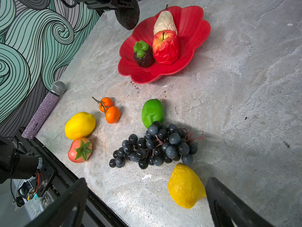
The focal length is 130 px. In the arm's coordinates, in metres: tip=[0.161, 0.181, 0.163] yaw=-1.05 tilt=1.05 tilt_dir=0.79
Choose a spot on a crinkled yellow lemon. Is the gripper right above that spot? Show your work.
Crinkled yellow lemon: at (185, 185)
Spot straight below the gripper: (176, 187)
Offset right in the image ~ 0.014 m
Offset up in the image ~ 0.001 m
Image right, in the arm's axes = (cos(yaw), sin(yaw)) = (cos(-1.05), sin(-1.05)) = (0.498, -0.867)
Image up, in the arm's axes = (-sin(yaw), cos(yaw)) = (0.867, 0.498)
Move = offset right * image right + offset up * image up = 0.014 * (0.498, -0.867) + 0.001 * (0.867, 0.498) = (0.008, -0.012) m
Goal = tip + move = (0.161, 0.181) + (0.008, -0.012) = (0.169, 0.169) m
Length of the move = sqrt(0.008**2 + (-0.012)**2) = 0.014 m
Lined up (within 0.02 m)? 0.014 < 0.02, so yes
